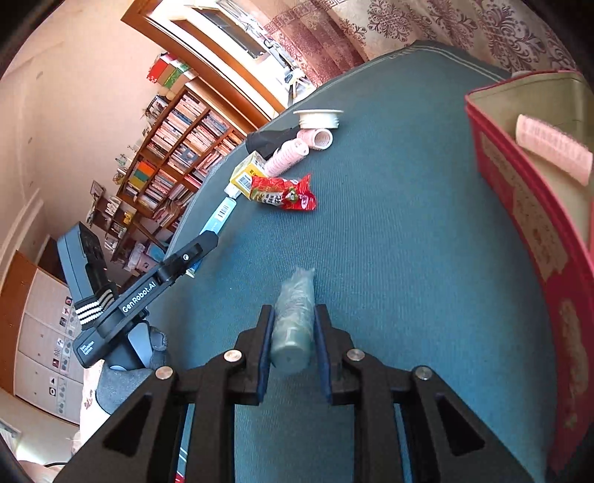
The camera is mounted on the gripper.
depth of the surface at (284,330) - 101 mm
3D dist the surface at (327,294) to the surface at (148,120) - 2148 mm
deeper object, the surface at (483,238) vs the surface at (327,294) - The surface at (327,294)
